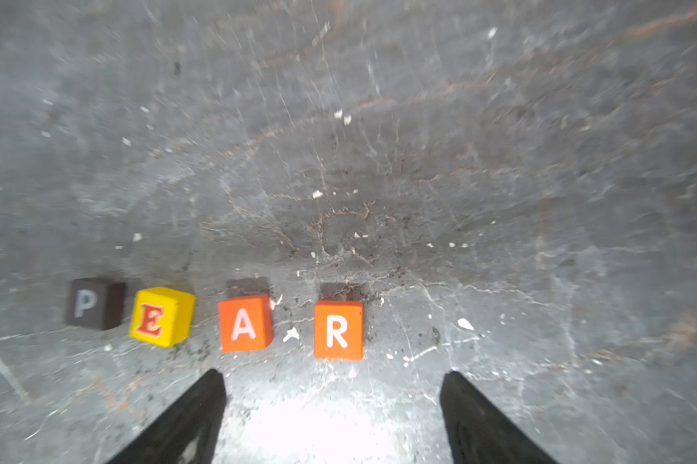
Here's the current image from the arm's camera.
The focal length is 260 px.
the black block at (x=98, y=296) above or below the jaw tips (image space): above
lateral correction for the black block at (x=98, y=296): left
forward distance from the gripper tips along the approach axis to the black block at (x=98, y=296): 7.6 cm
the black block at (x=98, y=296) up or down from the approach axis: down
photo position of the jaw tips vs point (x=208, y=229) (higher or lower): lower
